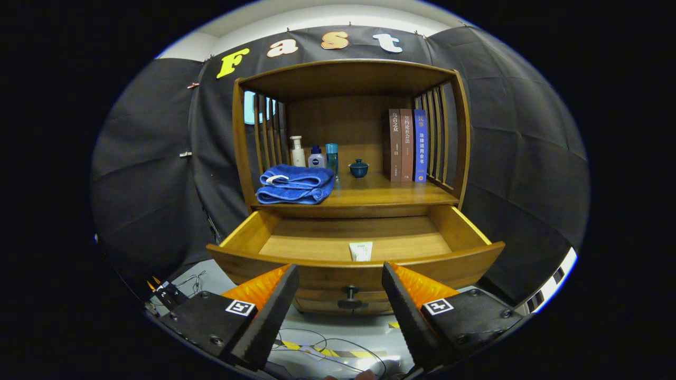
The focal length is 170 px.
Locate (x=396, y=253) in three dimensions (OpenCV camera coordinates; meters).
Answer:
(0.127, 0.150, 0.371)

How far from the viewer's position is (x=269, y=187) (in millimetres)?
398

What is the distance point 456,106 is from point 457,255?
38.3cm

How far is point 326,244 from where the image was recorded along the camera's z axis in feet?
1.405

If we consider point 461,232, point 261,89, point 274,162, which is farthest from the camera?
point 274,162

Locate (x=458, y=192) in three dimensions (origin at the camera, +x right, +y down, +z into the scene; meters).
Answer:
(0.286, -0.013, 0.358)

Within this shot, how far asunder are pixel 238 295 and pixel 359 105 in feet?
2.386

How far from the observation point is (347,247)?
0.410 m

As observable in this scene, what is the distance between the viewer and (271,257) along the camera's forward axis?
219 mm

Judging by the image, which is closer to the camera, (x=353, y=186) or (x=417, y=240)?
(x=417, y=240)

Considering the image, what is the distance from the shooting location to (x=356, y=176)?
60.1 centimetres

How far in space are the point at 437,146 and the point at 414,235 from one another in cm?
31.0

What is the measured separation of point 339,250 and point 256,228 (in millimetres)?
216

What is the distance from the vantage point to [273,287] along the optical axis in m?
0.096

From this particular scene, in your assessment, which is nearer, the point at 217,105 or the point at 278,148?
the point at 278,148

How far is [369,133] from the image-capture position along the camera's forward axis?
0.638 m

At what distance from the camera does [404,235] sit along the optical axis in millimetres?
436

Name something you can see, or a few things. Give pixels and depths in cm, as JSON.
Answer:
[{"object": "pulled-out drawer", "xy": [353, 264], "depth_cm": 20.3}]
